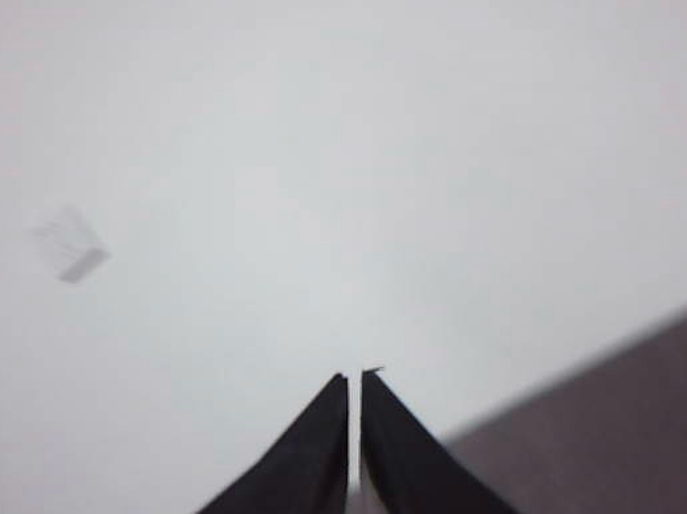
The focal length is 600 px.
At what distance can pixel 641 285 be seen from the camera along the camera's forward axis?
0.695m

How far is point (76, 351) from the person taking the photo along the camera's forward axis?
2.949ft

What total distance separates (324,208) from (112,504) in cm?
57.8

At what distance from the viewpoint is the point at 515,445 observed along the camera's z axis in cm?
65.5

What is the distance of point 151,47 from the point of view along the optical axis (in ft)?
2.562

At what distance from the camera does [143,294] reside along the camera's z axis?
2.820 ft

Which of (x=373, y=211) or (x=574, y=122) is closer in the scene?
(x=574, y=122)

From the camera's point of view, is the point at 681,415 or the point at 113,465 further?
the point at 113,465

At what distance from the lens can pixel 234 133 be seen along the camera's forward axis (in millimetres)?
784

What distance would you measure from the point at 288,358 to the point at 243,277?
0.129 metres

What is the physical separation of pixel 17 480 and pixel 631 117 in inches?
40.35

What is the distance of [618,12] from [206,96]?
500 millimetres

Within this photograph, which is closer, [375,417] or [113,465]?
[375,417]

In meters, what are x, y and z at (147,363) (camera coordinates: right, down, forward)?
(-0.285, 0.156, 0.880)

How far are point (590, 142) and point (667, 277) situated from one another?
0.179 m

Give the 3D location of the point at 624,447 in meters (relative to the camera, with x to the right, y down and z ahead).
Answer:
(0.247, 0.168, 0.528)

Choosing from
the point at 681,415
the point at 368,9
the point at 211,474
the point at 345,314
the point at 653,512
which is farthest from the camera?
the point at 211,474

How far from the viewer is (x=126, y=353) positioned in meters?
0.883

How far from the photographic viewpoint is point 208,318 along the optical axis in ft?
2.775

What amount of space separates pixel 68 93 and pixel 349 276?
0.454 meters

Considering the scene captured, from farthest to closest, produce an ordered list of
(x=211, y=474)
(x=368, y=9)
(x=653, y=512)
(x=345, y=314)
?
(x=211, y=474)
(x=345, y=314)
(x=368, y=9)
(x=653, y=512)

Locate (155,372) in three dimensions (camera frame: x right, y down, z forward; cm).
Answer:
(-27.3, 16.9, 88.0)

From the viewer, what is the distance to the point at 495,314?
75.0cm
